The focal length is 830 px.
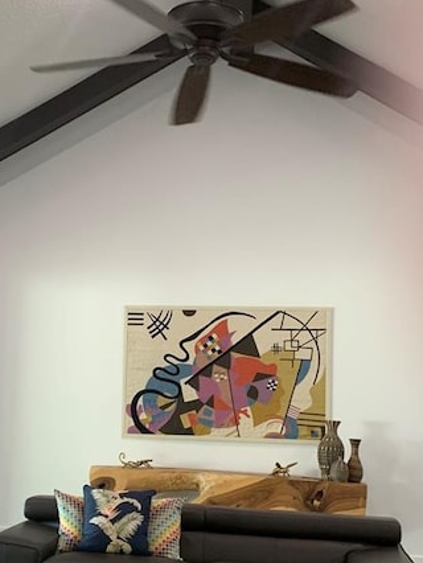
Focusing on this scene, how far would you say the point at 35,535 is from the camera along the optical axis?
4.52 meters

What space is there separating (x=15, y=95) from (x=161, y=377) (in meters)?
2.55

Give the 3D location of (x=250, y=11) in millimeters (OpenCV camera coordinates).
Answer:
(280, -2025, 6476)

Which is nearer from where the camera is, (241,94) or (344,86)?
(344,86)

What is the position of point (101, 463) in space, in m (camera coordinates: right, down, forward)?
(-0.93, 1.53, 6.86)

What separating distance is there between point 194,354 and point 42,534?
8.50 feet

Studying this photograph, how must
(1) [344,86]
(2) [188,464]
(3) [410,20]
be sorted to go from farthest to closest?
(2) [188,464] > (3) [410,20] > (1) [344,86]

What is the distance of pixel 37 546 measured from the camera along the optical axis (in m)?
4.38

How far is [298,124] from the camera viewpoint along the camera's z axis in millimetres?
7208

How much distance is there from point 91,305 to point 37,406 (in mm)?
986

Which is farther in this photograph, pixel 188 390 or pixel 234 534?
pixel 188 390

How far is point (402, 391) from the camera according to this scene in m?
6.80

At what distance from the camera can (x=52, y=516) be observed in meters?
4.86

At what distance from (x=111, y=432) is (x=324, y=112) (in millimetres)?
3230

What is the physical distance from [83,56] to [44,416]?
9.73 feet

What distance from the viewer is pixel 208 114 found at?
23.8ft

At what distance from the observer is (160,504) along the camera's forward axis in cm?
476

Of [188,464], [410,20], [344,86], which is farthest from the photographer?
[188,464]

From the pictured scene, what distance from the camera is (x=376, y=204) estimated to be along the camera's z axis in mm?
7060

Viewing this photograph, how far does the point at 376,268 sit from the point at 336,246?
37 cm

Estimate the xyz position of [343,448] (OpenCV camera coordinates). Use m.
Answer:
(1.01, 1.30, 6.46)

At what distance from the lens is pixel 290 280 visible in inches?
276
